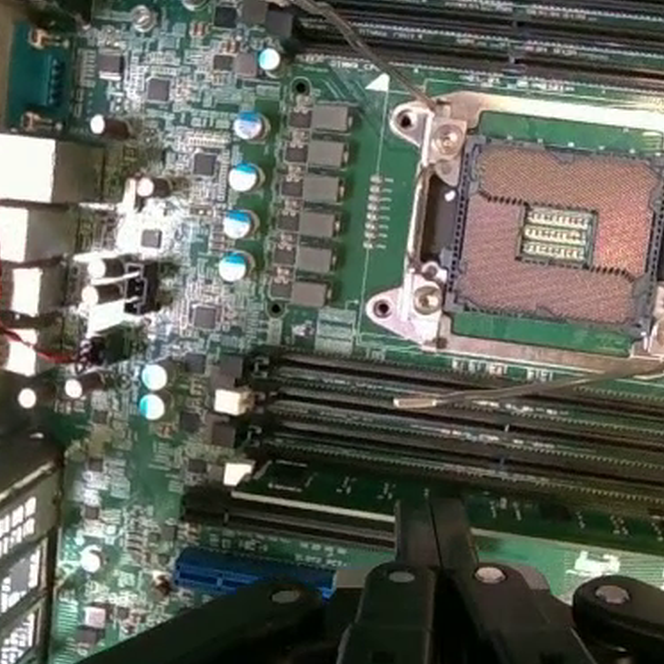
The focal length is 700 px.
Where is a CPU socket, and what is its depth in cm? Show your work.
Location: (559, 253)
Edges: (548, 361), (577, 103)
Apparent span = √((577 − 548)² + (361 − 103)²) = 260 px
Real span ≈ 7.5 cm
Depth = focal length × real span / apparent span = 700 × 7.5 / 260 = 20.2 cm
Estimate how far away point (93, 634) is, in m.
0.222
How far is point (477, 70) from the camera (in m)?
0.201
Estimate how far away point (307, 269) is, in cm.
20.4
